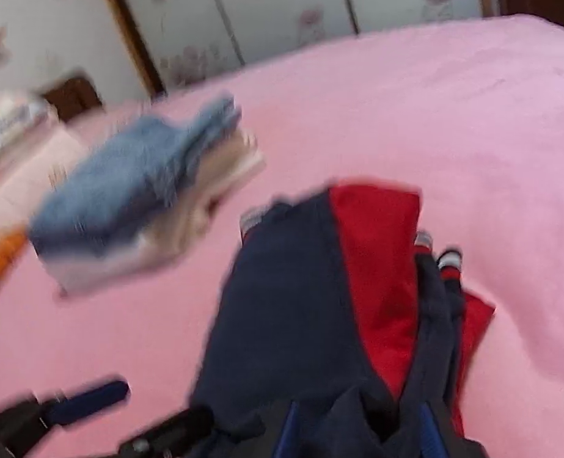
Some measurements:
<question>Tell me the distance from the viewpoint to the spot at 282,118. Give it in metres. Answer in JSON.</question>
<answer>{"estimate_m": 0.684}</answer>
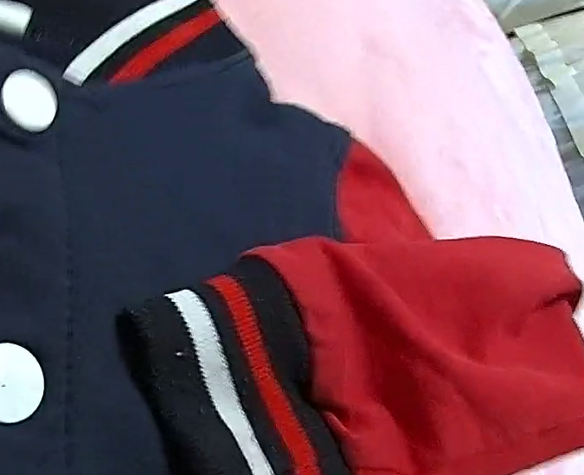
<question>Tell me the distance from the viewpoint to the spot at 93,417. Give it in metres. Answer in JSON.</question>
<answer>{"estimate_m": 0.098}</answer>
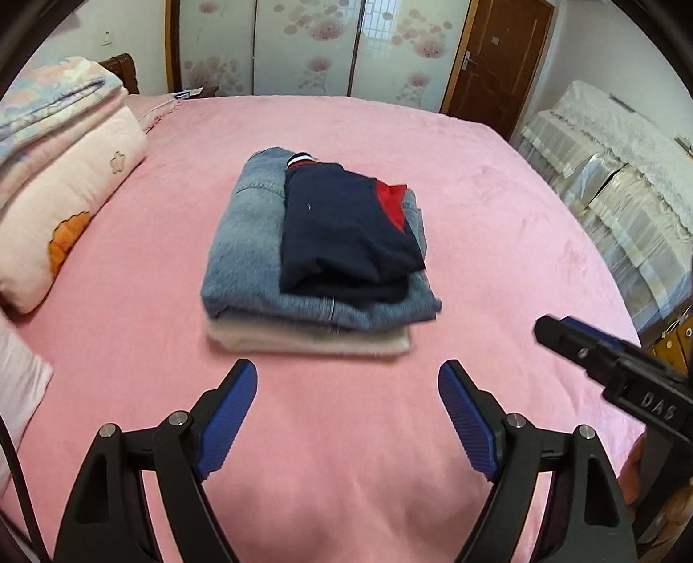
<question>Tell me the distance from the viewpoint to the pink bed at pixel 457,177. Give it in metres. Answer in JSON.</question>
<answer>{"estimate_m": 0.716}</answer>
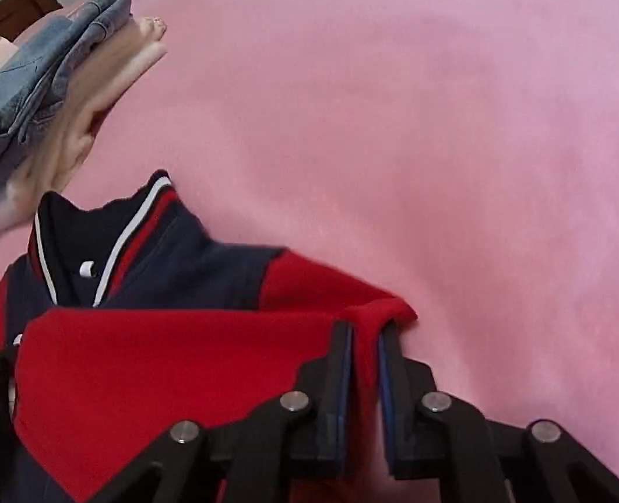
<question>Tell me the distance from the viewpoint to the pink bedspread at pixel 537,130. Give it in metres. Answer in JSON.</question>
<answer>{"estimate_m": 0.127}</answer>
